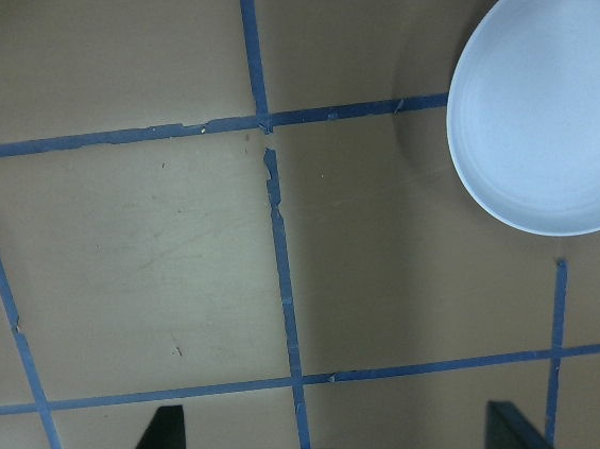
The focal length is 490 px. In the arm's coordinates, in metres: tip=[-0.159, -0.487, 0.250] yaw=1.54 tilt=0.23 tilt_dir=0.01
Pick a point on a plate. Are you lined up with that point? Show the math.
Plate: at (540, 109)
Spot straight below the gripper: (303, 205)
Offset right in the picture ≈ 0.184 m
Offset up in the picture ≈ 0.076 m
Picture right, in the arm's axes = (cos(yaw), sin(yaw)) = (cos(1.54), sin(1.54)) = (0.031, 1.000)
Picture up, in the arm's axes = (-sin(yaw), cos(yaw)) = (-1.000, 0.031)
Move = offset right × picture right + offset up × picture up = 0.184 × (0.031, 1.000) + 0.076 × (-1.000, 0.031) = (-0.070, 0.186) m
Goal = tip + move = (-0.159, -0.487) + (-0.070, 0.186) = (-0.229, -0.301) m
Distance to move = √((-0.070)² + 0.186²) = 0.199 m
Lined up (within 0.02 m)? 0.199 ≥ 0.02, so no
